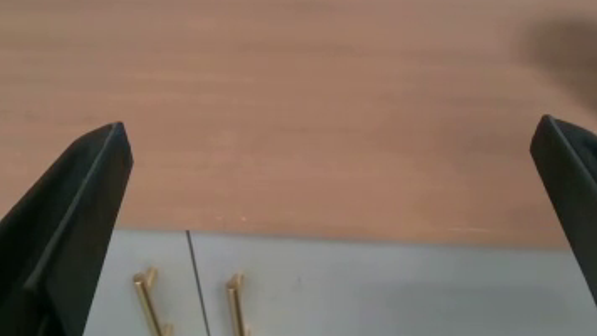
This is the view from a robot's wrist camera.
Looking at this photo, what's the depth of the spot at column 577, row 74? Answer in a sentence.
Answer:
In this image, the depth of the spot at column 577, row 74 is roughly 0.576 m.
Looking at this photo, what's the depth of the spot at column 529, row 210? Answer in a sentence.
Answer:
In this image, the depth of the spot at column 529, row 210 is roughly 0.423 m.
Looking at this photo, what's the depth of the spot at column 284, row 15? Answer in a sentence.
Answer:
In this image, the depth of the spot at column 284, row 15 is roughly 0.669 m.
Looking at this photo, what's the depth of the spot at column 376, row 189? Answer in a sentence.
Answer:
In this image, the depth of the spot at column 376, row 189 is roughly 0.441 m.
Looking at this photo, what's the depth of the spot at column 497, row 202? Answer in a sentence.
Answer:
In this image, the depth of the spot at column 497, row 202 is roughly 0.431 m.
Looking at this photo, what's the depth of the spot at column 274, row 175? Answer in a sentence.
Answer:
In this image, the depth of the spot at column 274, row 175 is roughly 0.449 m.
